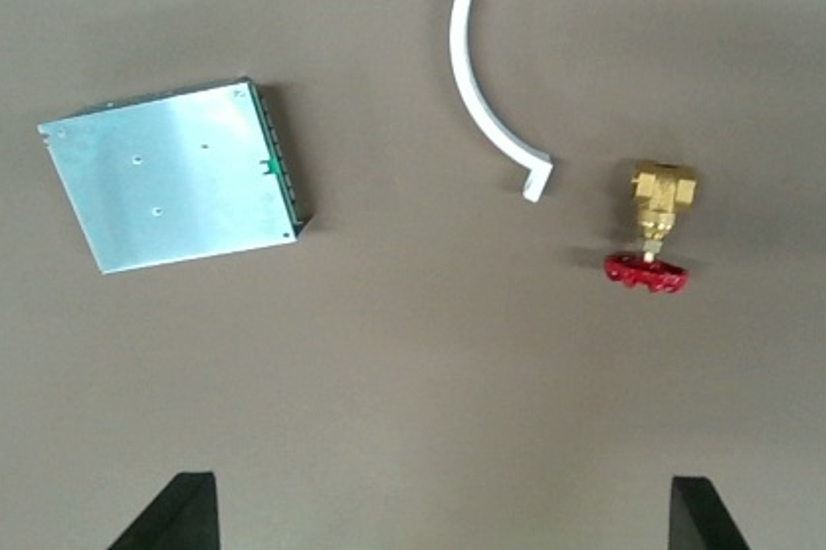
Left or right of the claw is the dull grey metal box near (173, 173)?
Answer: Left.
Which way, up or down in its own camera frame, should the end effector shift to point directly at the dull grey metal box near (173, 173)?
Answer: Up.
How far does the dull grey metal box near (173, 173) lie from the point of view of this shot? Use centimeters.
Answer: 44.8 cm.
